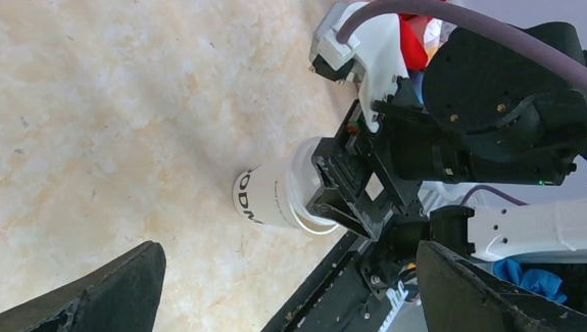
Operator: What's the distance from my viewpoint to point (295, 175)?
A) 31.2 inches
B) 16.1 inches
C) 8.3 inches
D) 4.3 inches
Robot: B)
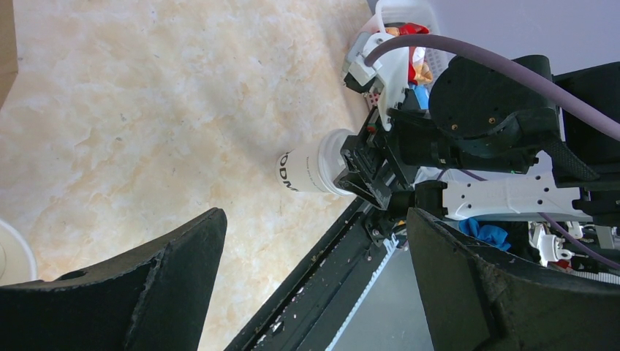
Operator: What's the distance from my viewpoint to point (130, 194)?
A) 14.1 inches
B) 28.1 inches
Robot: A)
